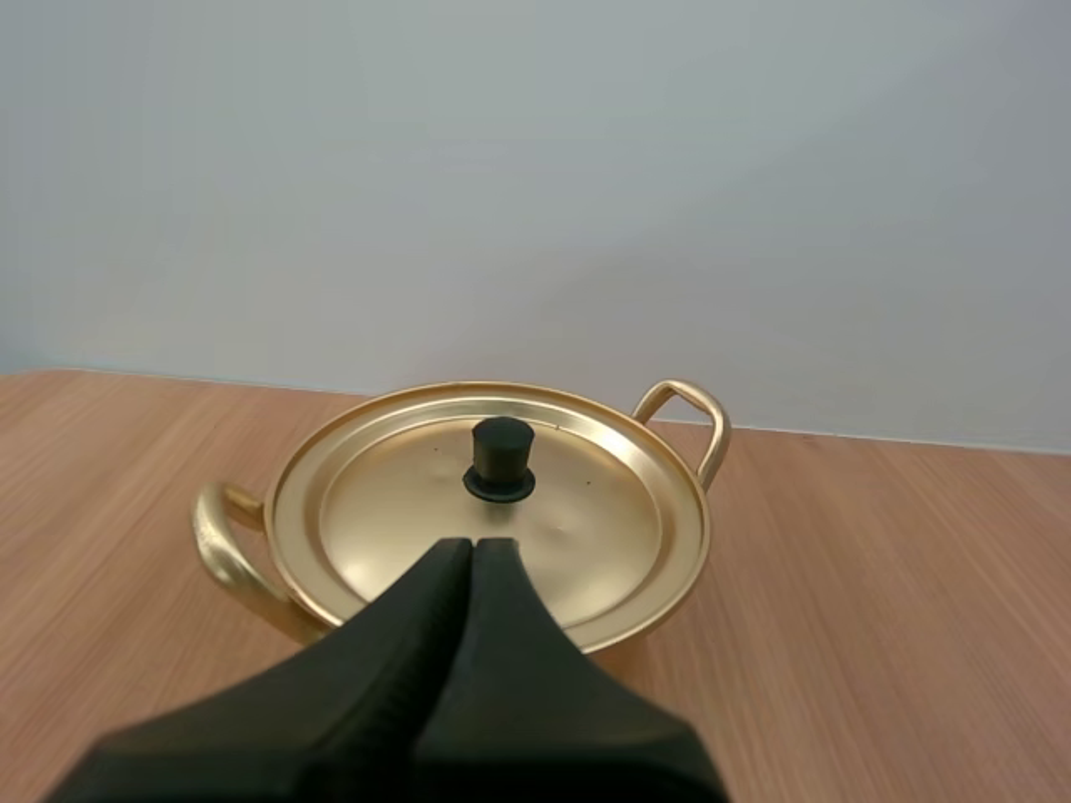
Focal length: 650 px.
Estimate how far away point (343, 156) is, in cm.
36.4
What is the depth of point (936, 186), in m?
0.369
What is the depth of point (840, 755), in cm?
24.4
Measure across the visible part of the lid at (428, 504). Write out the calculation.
True size ≈ 15.6 cm
Endpoints: (274, 489), (709, 533)
Size in pixels = √((709 − 274)² + (533 − 489)²) = 437 px
